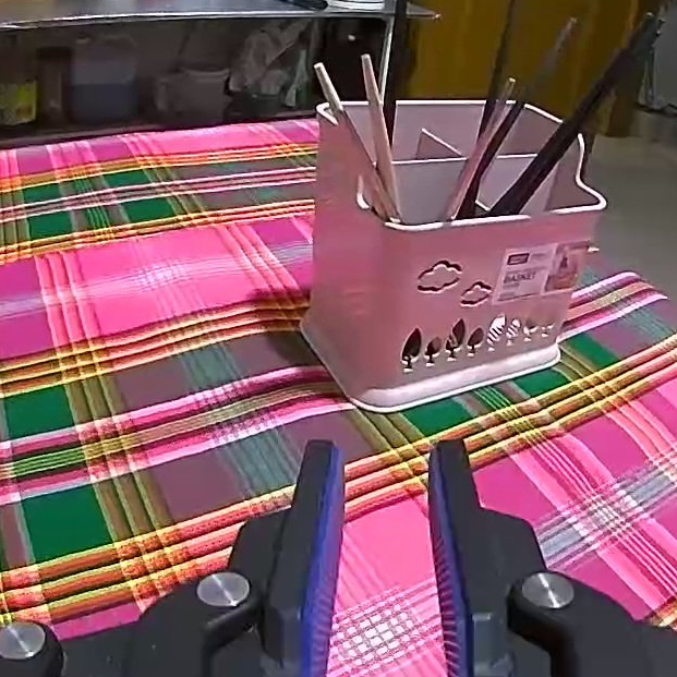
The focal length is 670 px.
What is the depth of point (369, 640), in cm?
24.1
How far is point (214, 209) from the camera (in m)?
0.52
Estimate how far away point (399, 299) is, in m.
0.33
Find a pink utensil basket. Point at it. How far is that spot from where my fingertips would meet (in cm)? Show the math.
Where the fingertips would meet: pixel (391, 462), depth: about 13.1 cm
Pink utensil basket: pixel (421, 309), depth: about 33.8 cm
Forward = object depth - fingertip depth = 33.8 - 13.1 = 20.7 cm
Right of the fingertips: about 1.5 cm
Down from the fingertips: about -2.4 cm
Total distance = sqrt(forward^2 + right^2 + down^2) = sqrt(20.7^2 + 1.5^2 + (-2.4)^2) = 20.9 cm
